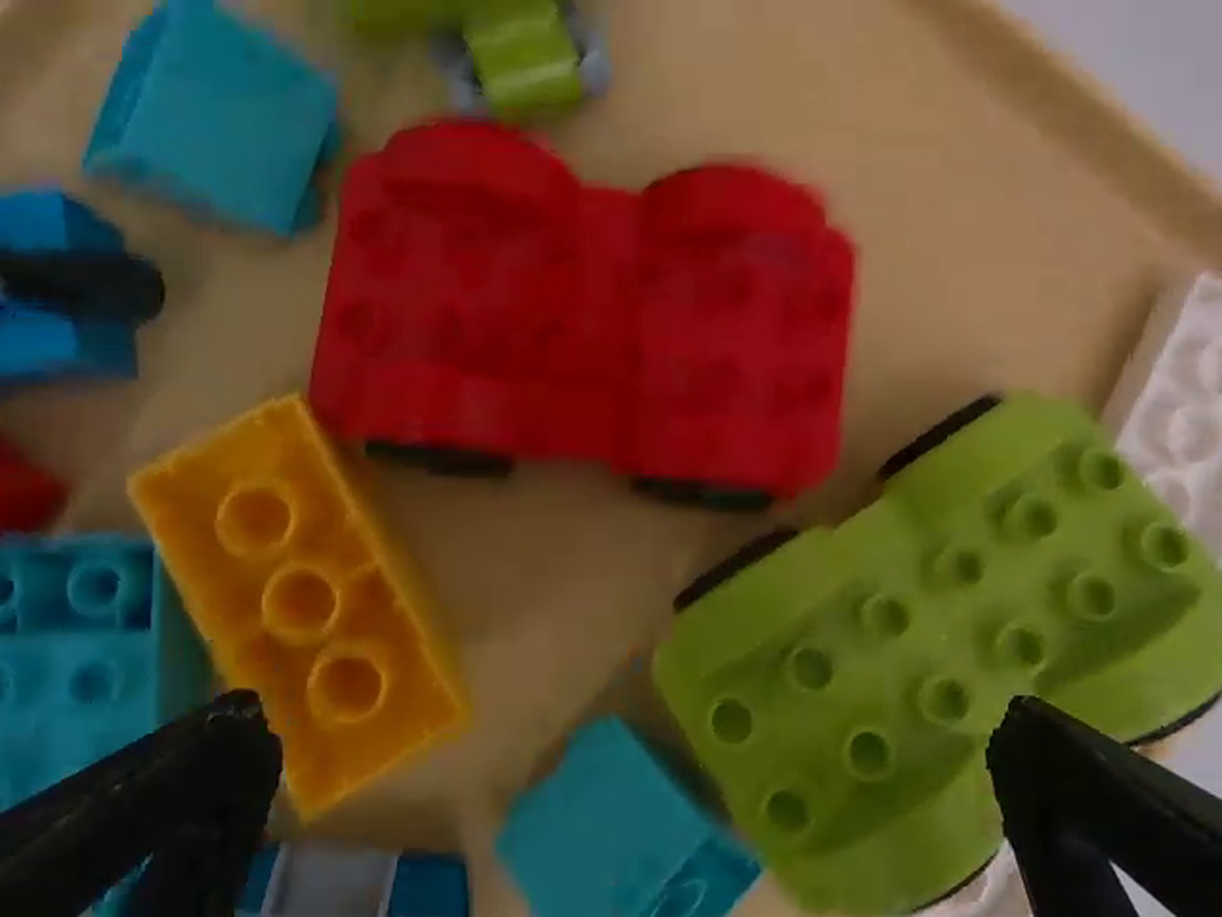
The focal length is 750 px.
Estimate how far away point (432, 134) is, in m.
0.129
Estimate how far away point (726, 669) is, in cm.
12.6
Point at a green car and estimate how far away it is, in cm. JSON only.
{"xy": [917, 671], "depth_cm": 12.3}
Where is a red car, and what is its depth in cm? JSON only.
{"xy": [583, 318], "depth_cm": 13.1}
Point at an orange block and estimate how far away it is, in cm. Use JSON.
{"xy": [296, 602], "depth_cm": 12.7}
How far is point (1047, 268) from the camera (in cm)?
16.3
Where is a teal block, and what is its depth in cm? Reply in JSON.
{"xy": [77, 642], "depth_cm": 12.3}
